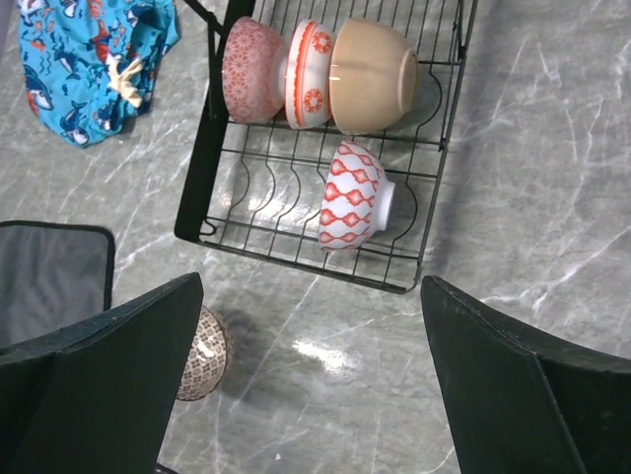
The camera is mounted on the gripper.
Exercise: find the lateral displacement from the fingertips to the patterned bowl at <358, 190>. Measure in cm.
Answer: 3.6 cm to the right
How far forward of the tool tip is the patterned bowl at <358, 190>, along the tool axis, in cm?
Answer: 17.3 cm
